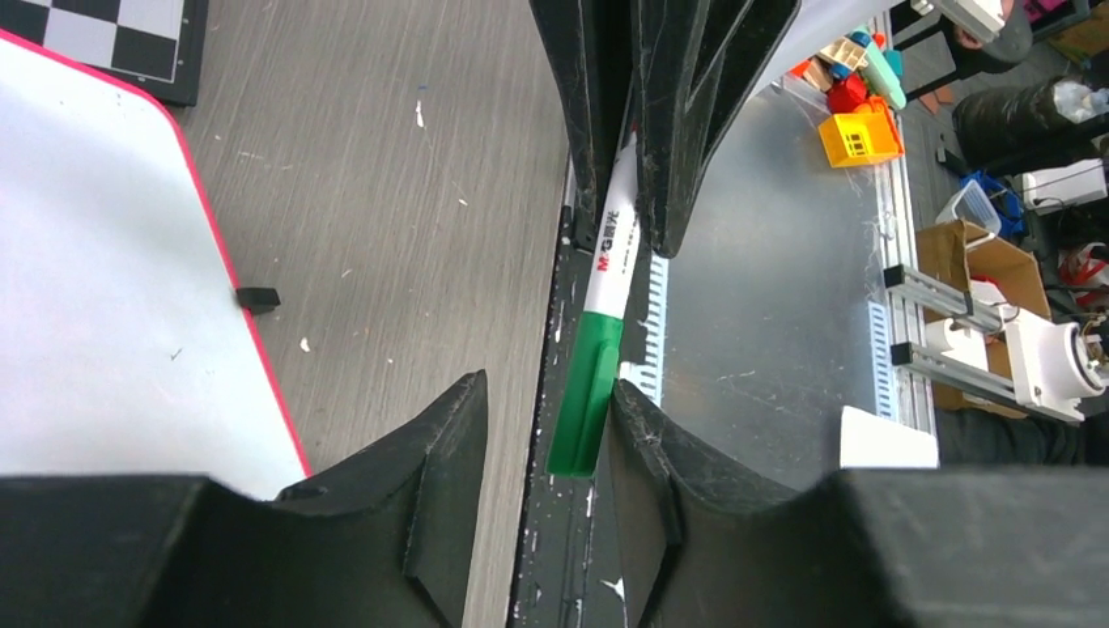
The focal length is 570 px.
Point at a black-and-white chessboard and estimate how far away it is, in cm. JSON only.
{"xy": [136, 38], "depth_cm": 39.3}
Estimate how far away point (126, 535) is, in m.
0.032
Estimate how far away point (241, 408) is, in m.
0.340
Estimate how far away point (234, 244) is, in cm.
40.9
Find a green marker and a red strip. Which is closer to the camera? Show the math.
Green marker: at (594, 359), depth ≈ 13.5 cm
Red strip: at (67, 62), depth ≈ 32.1 cm
Depths: 13.5 < 32.1
Answer: green marker
